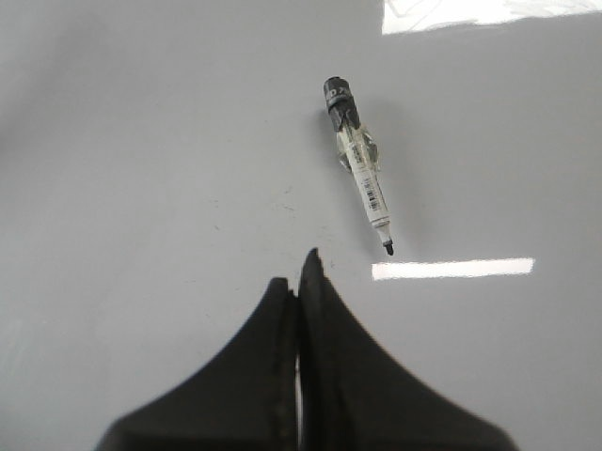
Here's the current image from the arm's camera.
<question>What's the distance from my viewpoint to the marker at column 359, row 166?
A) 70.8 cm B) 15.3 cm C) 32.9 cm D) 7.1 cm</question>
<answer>C) 32.9 cm</answer>
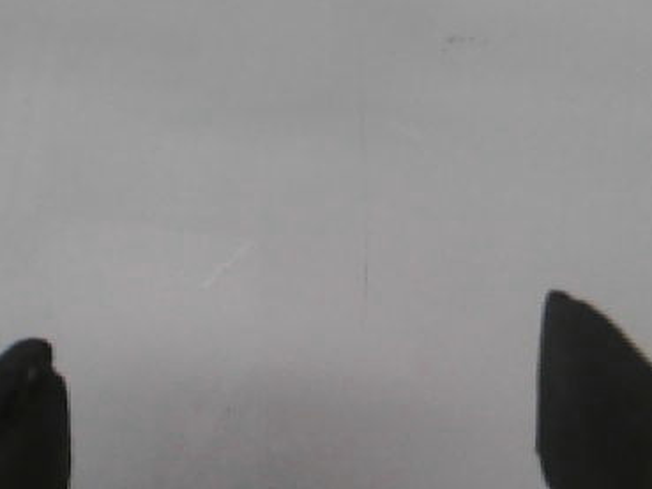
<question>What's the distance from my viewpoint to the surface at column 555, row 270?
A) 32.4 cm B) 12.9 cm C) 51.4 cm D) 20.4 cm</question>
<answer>A) 32.4 cm</answer>
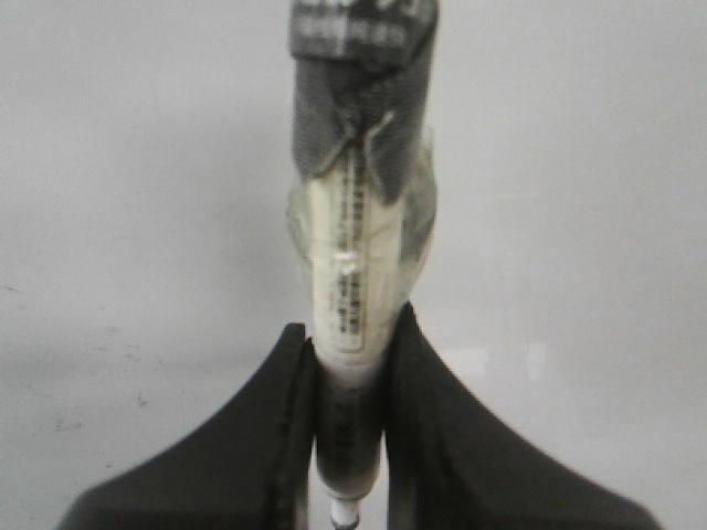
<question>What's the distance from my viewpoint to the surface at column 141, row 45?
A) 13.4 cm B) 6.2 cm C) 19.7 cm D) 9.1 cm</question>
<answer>A) 13.4 cm</answer>
